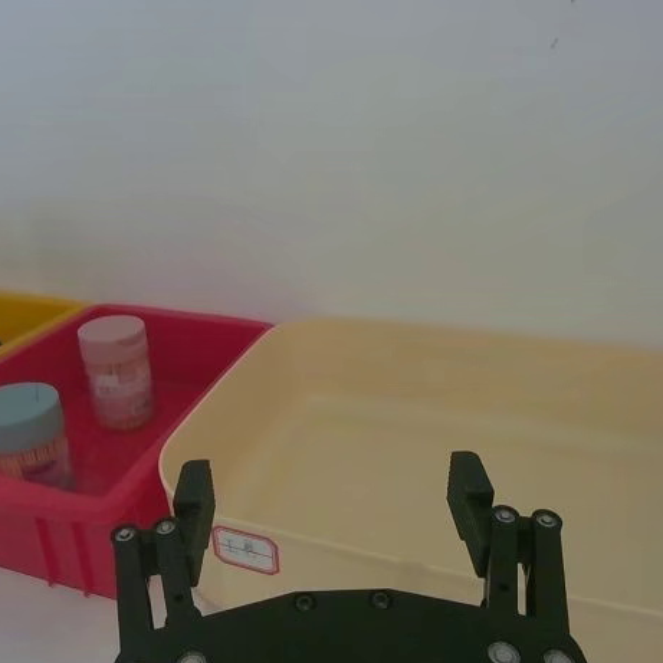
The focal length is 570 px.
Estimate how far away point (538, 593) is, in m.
0.128
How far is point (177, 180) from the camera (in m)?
0.465
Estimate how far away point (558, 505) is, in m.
0.368
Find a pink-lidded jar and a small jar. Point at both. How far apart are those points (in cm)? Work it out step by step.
Pink-lidded jar: pixel (112, 341), depth: about 41.3 cm
Small jar: pixel (16, 417), depth: about 31.3 cm
Gap in the image plane: about 4.7 cm
Depth gap = 41.3 - 31.3 = 10.0 cm
Distance = sqrt(gap in the image plane^2 + depth gap^2) = sqrt(4.7^2 + 10.0^2) = 11.0 cm
